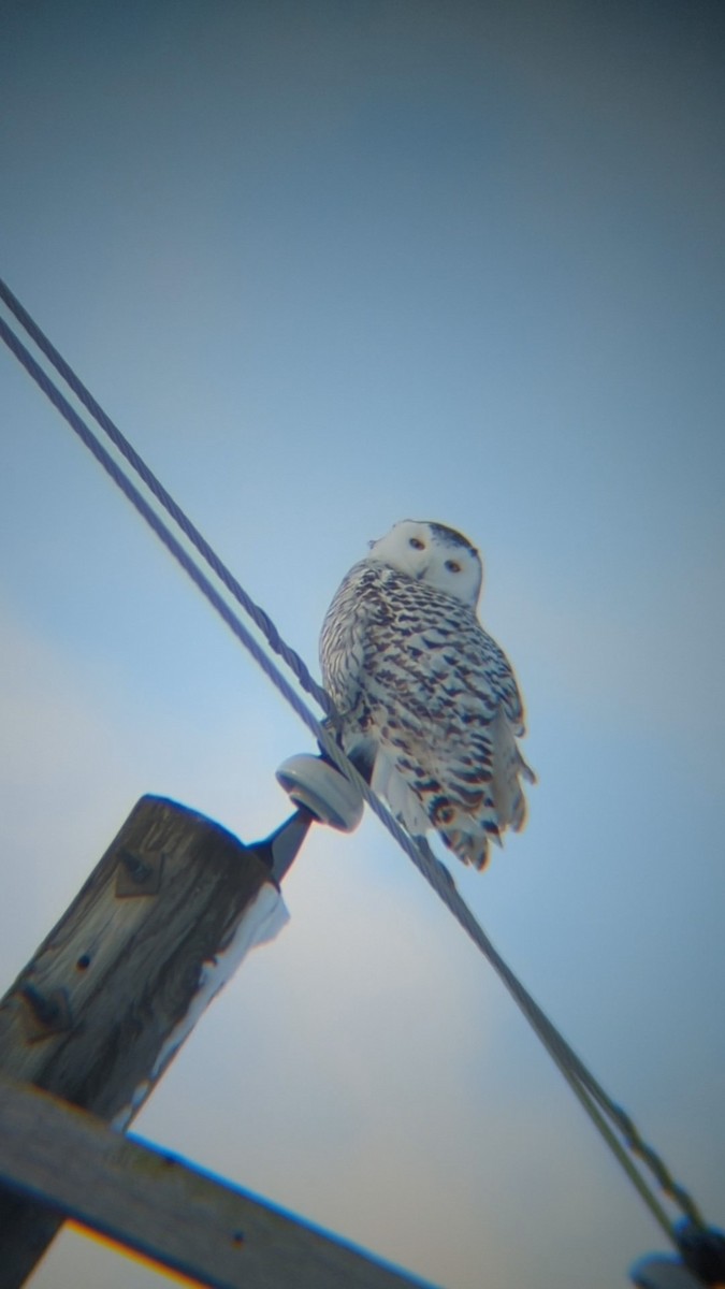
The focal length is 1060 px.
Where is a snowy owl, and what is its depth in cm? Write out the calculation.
Position in the image: (425, 690)
Edge pixels: (387, 535), (477, 868)
Size in the image = √((477 − 387)² + (868 − 535)²) = 345 px
Actual size ≈ 58.4 cm
Distance from the camera = focal length × actual size ÷ size in the image = 1060 × 58.4 ÷ 345 = 179.4 cm
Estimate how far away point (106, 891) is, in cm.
93.0
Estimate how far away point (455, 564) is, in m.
2.110
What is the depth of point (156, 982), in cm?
90.0
